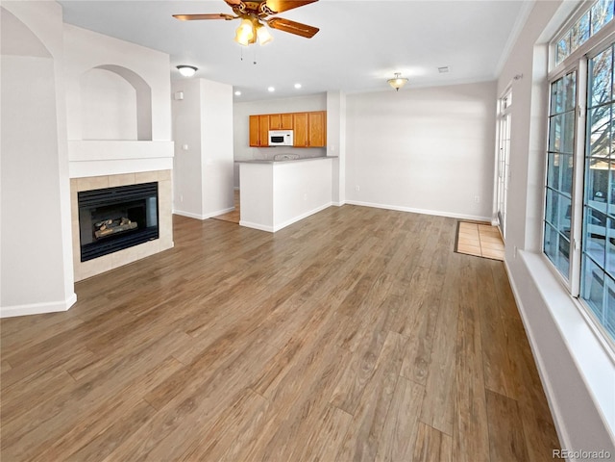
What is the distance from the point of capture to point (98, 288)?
11.5 ft

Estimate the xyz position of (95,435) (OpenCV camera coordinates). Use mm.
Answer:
(-1087, 1048, 1706)

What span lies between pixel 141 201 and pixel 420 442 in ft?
13.7

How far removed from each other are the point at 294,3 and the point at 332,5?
0.96 m

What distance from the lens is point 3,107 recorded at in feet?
8.80

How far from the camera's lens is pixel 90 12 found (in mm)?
3172

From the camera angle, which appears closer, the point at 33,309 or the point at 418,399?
the point at 418,399

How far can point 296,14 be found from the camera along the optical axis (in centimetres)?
327

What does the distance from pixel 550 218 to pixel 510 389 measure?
1.46 metres

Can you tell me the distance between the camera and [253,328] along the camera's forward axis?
8.96 ft

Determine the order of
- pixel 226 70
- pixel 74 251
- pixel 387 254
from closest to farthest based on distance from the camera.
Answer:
pixel 74 251
pixel 387 254
pixel 226 70

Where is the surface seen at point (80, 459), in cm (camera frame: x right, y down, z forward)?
(-107, 108, 157)

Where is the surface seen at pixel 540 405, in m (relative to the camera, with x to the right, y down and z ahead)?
(1.32, 0.99, 1.88)

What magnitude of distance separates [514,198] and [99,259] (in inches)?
184

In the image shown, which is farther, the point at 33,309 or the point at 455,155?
the point at 455,155

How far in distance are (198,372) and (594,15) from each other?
3.16m

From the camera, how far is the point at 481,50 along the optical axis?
4.38 metres

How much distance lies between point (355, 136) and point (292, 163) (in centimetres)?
233

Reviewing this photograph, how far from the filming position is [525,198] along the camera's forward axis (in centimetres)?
294

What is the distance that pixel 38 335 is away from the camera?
8.61 feet

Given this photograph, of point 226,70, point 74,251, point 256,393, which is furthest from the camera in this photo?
point 226,70

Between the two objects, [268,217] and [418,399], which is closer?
[418,399]

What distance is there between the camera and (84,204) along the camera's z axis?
3674mm
